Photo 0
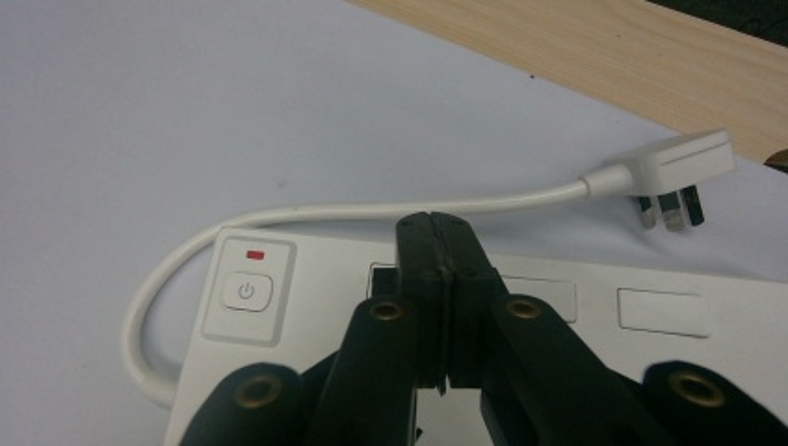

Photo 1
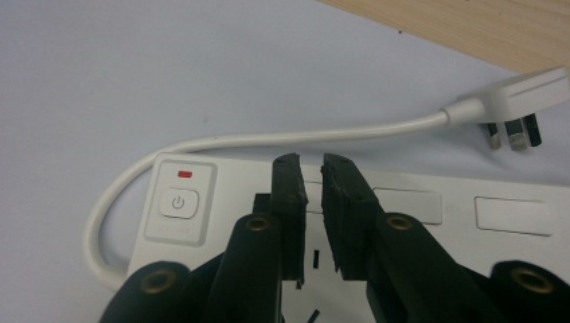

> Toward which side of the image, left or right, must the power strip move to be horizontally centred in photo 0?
Left.
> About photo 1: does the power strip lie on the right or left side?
Right.
